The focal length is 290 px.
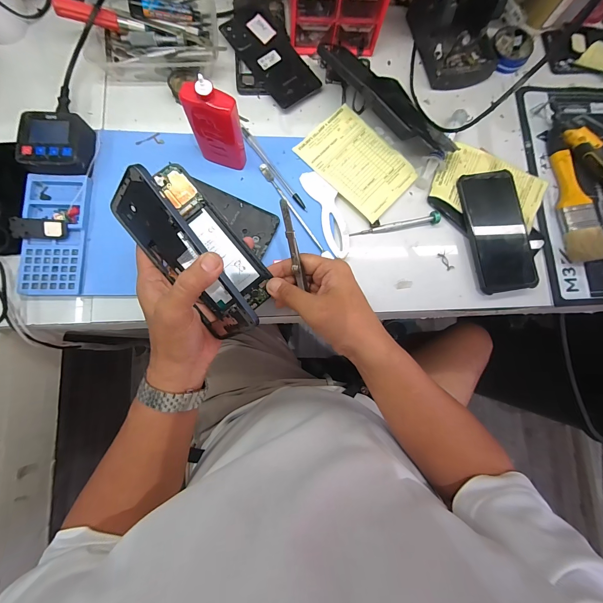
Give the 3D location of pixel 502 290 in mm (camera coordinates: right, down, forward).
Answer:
(268, -15, 391)

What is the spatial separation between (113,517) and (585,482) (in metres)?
1.603

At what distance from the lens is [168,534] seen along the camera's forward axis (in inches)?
8.22

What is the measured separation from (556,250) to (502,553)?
38.8 cm

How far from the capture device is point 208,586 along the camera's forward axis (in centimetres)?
17.4

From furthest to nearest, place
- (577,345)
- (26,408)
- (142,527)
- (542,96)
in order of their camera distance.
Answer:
(577,345)
(542,96)
(26,408)
(142,527)

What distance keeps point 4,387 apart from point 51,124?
32.1cm

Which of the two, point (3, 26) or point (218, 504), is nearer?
point (218, 504)

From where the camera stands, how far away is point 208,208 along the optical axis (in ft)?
0.978

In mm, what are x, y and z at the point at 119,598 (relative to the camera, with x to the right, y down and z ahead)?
(-106, 172, 173)

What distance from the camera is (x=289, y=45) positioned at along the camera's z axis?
42.3 cm

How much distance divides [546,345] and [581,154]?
0.519 meters

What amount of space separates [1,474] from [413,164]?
0.657 meters

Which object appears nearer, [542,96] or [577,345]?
[542,96]

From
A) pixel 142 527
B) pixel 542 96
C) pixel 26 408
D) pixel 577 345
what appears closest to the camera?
pixel 142 527

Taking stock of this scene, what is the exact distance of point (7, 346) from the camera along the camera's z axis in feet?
1.194

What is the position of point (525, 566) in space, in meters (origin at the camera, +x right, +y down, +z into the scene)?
(0.169, 0.200, 0.222)

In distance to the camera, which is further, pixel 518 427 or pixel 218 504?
pixel 518 427

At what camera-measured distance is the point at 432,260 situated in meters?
0.403

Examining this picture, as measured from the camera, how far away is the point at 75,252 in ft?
1.171

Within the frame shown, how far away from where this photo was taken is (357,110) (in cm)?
42.9

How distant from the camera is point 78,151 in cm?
35.3

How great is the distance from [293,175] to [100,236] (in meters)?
0.259
